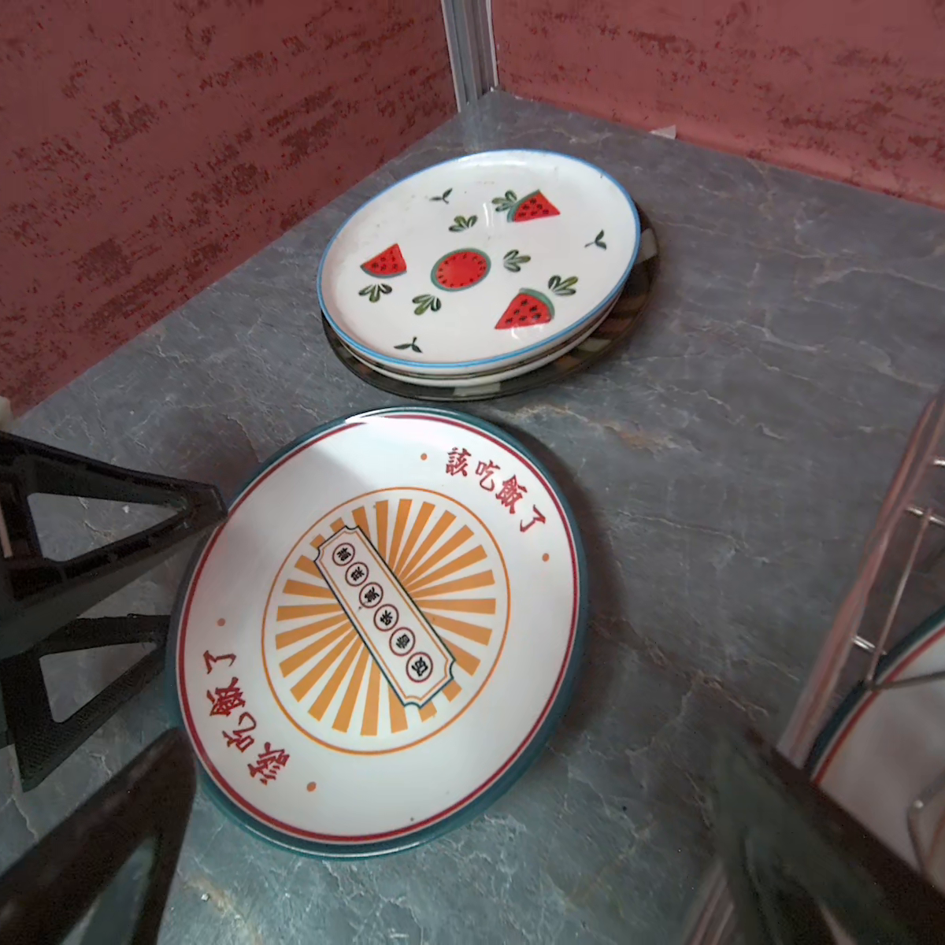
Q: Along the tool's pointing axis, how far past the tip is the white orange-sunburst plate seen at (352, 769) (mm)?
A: 81 mm.
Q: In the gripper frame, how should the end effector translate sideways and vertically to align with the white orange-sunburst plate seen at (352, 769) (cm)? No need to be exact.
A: 4 cm to the left, then 12 cm down.
